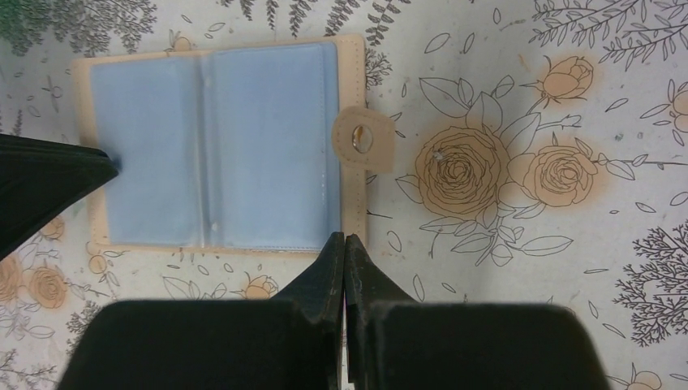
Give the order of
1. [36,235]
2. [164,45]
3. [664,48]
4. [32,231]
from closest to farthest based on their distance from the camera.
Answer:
[664,48]
[32,231]
[164,45]
[36,235]

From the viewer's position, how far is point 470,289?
0.160 meters

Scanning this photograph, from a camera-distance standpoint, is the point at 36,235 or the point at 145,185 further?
the point at 36,235

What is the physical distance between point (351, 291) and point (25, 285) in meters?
0.247

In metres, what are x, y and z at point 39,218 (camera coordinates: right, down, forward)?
(-0.147, 0.009, 0.165)

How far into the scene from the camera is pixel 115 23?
0.619 ft

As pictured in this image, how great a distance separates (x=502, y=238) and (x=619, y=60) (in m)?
0.085

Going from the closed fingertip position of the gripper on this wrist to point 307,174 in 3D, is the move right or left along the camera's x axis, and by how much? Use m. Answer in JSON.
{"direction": "left", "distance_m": 0.019}

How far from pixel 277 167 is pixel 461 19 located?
0.108 m

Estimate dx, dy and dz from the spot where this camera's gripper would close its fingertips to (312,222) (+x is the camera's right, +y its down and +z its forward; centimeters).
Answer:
(-1.6, -0.7, 2.4)

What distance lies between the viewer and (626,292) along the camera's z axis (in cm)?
14.6

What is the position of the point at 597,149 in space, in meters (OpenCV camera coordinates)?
(0.104, -0.020, 0.144)

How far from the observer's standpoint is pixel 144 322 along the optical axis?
32mm

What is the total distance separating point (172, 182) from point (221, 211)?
0.032 m

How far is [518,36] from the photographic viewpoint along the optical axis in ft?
0.481

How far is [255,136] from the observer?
0.176 meters

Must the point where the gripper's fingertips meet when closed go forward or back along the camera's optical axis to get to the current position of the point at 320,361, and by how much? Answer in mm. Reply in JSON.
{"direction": "back", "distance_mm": 97}

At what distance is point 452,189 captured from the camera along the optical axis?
0.158 m

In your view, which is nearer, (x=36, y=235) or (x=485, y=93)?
(x=485, y=93)

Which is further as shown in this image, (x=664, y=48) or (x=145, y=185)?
(x=145, y=185)

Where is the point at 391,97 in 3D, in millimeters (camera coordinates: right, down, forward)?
(20, -46, 160)

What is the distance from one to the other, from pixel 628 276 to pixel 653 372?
0.042 metres

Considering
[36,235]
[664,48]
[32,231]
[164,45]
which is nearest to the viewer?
[664,48]

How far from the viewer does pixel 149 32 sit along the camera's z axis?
18.5cm

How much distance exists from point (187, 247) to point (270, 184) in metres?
0.062

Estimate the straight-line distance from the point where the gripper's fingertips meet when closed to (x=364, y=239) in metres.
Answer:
0.021

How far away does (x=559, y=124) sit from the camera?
14.6 centimetres
